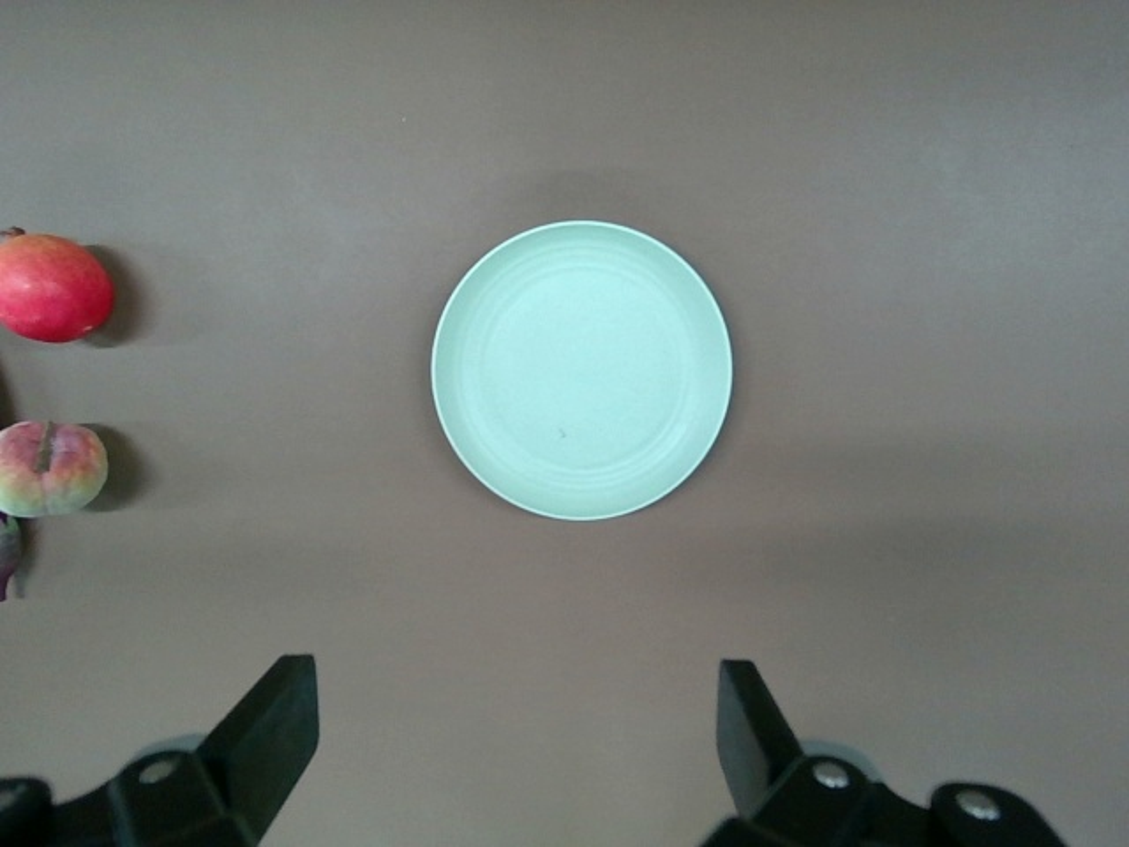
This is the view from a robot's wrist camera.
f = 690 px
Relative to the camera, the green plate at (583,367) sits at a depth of 53.0 centimeters.
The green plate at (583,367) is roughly 22.9 centimeters across.
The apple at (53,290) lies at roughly 49.5 centimeters from the camera.
